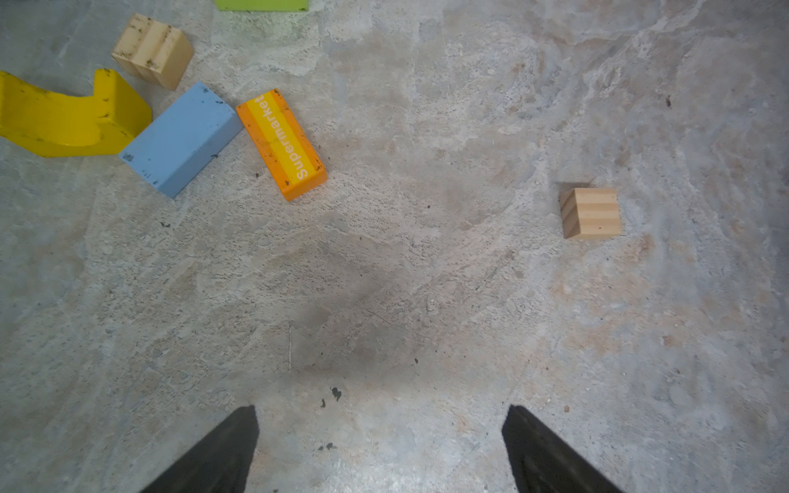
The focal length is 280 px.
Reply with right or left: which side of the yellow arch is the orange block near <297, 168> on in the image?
Right.
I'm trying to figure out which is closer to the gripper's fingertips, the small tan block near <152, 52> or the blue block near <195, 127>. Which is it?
The blue block.
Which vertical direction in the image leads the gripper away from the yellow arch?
Down.
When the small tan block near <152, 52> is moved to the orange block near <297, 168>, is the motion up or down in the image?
Down.
